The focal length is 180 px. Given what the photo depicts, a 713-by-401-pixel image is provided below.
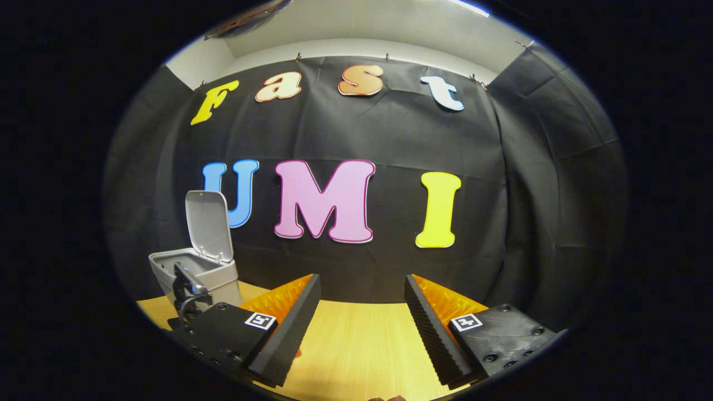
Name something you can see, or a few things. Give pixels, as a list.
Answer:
- bin (195,270)

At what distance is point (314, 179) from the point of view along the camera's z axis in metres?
0.60

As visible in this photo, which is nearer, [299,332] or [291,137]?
[299,332]

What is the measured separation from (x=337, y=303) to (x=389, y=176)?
62.1 cm

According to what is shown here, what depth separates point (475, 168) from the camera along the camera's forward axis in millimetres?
610

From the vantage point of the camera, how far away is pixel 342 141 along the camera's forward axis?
1.996ft

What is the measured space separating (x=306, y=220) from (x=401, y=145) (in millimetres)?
462

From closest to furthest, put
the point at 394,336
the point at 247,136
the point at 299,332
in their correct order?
the point at 299,332 < the point at 394,336 < the point at 247,136

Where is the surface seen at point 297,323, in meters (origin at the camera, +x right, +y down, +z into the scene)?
(-0.036, 0.078, 0.076)

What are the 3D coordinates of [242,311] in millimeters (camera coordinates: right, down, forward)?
(-63, 65, 63)

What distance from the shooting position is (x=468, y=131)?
24.51 inches

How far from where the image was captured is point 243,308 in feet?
0.24

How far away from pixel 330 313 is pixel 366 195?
1.738 ft

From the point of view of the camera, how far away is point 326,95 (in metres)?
0.63

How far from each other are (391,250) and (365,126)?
52.9 cm

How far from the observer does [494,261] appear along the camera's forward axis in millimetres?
612

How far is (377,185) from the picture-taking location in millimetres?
597

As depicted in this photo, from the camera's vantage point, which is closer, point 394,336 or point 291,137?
point 394,336
